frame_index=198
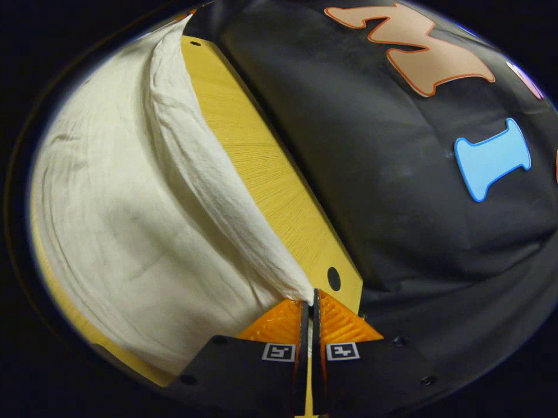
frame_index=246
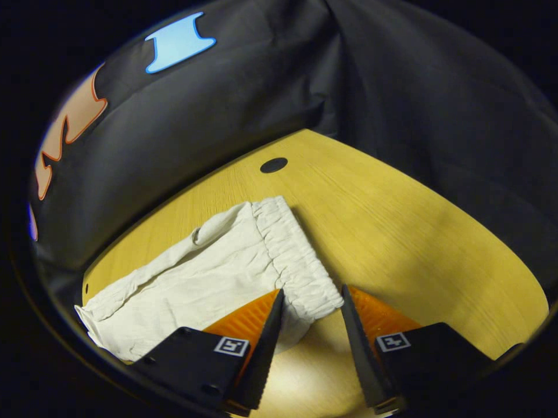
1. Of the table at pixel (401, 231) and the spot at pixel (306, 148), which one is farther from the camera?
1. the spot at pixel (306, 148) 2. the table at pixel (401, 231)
1
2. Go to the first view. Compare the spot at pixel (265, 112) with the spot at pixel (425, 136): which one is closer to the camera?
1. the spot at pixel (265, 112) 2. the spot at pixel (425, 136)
2
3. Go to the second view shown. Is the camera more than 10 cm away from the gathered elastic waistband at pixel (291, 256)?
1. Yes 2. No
1
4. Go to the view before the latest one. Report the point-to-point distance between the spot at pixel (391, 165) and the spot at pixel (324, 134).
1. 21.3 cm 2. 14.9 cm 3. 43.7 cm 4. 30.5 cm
2
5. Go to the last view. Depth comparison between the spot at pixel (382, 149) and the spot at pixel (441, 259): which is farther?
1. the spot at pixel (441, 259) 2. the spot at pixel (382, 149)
2
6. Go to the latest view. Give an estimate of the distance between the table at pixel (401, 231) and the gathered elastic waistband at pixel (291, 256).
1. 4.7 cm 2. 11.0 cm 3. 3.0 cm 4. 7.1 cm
2
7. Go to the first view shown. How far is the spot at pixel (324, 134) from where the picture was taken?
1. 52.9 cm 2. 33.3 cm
2
